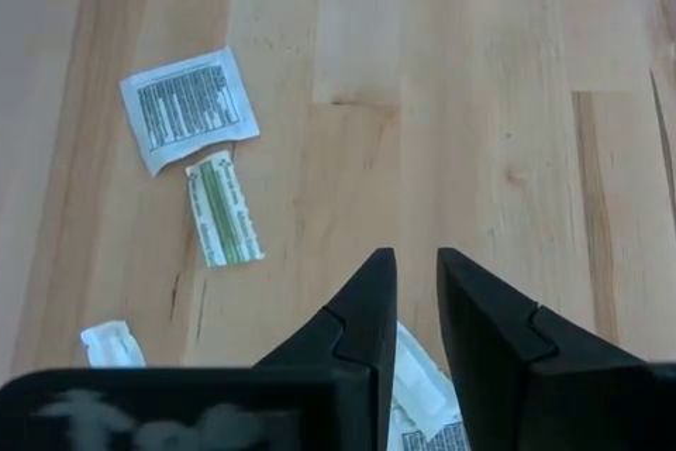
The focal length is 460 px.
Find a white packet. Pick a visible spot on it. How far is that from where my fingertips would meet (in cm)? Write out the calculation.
Where the fingertips would meet: at (427, 273), depth ~ 10.9 cm
White packet: at (189, 107), depth ~ 21.8 cm
Forward = object depth - fingertip depth = 21.8 - 10.9 = 10.9 cm
Right of the fingertips ~ -10.3 cm
Down from the fingertips ~ -6.0 cm
Total distance = sqrt(forward**2 + right**2 + down**2) = sqrt(10.9**2 + (-10.3)**2 + (-6.0)**2) = 16.2 cm
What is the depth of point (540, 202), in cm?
21.5
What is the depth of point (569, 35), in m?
0.24
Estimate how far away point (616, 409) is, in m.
0.04
